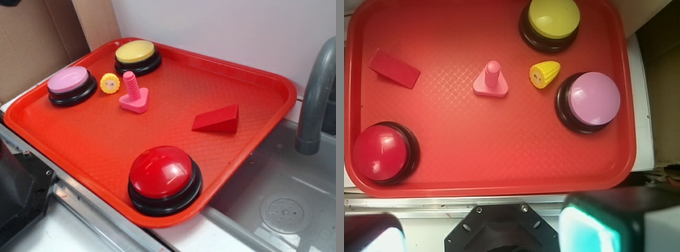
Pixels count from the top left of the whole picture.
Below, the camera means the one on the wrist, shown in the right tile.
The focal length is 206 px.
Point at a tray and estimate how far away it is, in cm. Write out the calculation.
Pixel: (482, 155)
Endpoints: (344, 98), (632, 98)
Apparent size = 632 - 344 = 288 px
True size ≈ 41.4 cm
Distance from the camera = focal length * true size / apparent size = 206 * 41.4 / 288 = 29.6 cm
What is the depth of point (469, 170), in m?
0.292
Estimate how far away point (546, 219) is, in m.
0.284
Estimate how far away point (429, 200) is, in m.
0.287
